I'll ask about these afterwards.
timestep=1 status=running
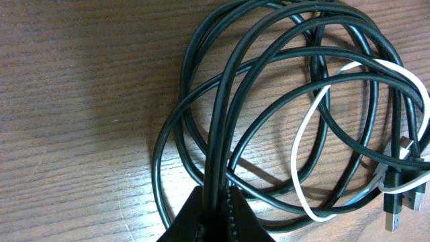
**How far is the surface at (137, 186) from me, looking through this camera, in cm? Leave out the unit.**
12.4

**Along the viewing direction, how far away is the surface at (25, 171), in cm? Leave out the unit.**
11.0

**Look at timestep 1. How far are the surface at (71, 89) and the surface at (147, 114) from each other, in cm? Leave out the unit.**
3.8

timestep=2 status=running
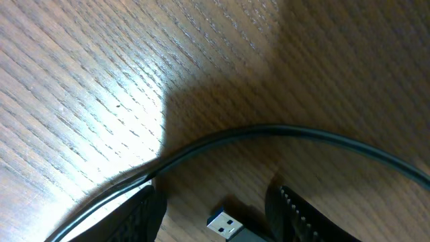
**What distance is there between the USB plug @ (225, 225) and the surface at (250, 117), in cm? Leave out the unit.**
5.2

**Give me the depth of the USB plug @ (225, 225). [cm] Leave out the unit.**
10.0

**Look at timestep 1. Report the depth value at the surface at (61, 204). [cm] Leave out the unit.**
11.6

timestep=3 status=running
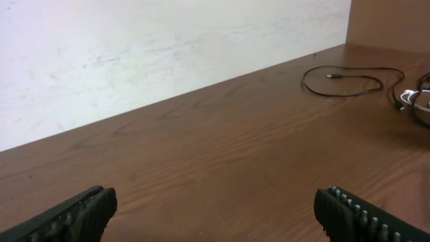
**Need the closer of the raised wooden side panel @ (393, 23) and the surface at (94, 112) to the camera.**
surface at (94, 112)

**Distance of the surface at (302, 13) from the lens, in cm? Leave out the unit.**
76.0

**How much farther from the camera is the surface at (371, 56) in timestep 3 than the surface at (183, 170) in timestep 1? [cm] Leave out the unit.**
63.9

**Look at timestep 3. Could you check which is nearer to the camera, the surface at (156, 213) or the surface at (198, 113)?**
surface at (156, 213)

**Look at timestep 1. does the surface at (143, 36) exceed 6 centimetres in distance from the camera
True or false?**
True.

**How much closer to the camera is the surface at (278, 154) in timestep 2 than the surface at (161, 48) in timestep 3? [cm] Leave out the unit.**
47.6

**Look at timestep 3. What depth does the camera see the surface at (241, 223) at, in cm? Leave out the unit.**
27.3

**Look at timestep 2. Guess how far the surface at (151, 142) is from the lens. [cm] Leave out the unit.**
9.0

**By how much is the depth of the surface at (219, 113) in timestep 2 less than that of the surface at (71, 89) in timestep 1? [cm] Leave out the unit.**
2.2

